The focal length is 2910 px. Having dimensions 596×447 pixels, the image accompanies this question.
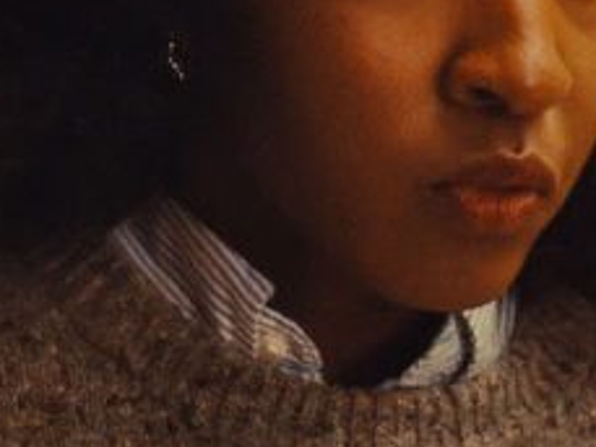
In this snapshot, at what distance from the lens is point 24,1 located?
42.9 inches

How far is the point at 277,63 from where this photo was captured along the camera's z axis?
3.35 feet

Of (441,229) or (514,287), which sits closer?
(441,229)

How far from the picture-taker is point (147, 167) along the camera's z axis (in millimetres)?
1119

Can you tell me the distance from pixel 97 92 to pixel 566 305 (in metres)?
0.24

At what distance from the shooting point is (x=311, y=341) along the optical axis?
43.7 inches

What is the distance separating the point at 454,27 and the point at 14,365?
22 cm

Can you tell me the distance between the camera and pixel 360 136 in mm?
1008

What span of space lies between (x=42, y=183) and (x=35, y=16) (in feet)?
0.22

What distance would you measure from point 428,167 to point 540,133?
4 cm

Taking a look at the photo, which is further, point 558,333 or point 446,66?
point 558,333

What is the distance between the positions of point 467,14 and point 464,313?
19 cm

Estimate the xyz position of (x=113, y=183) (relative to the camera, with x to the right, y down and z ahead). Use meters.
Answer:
(-0.07, -0.02, 1.11)

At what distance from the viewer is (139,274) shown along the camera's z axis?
3.62ft

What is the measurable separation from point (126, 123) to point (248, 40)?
0.27ft

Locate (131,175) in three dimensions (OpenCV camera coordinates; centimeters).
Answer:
(-6, -2, 112)

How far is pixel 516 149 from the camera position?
3.29ft

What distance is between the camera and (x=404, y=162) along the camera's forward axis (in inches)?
39.5

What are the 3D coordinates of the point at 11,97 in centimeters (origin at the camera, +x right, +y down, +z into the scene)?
(-11, -5, 109)

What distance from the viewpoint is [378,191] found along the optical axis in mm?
1013
